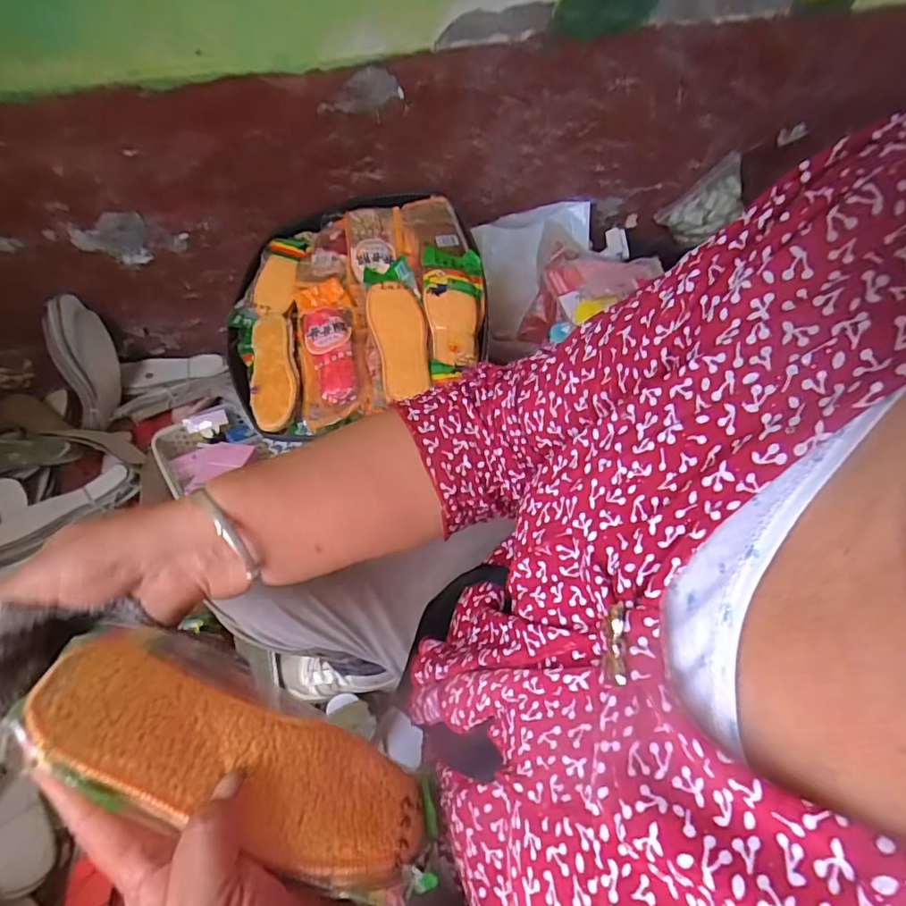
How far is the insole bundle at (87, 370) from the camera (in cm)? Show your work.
Opposite edges: (51, 299), (108, 427)
Real size ≈ 25.4 cm
Size in the image = √((108 - 51)² + (427 - 299)²) = 140 px
Focal length ≈ 540 px
Depth = focal length · real size / size in the image = 540 · 25.4 / 140 = 98.0 cm
